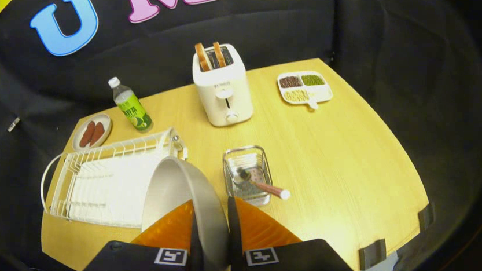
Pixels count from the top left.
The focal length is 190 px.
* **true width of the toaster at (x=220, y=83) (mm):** 108
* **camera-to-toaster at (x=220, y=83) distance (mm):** 378
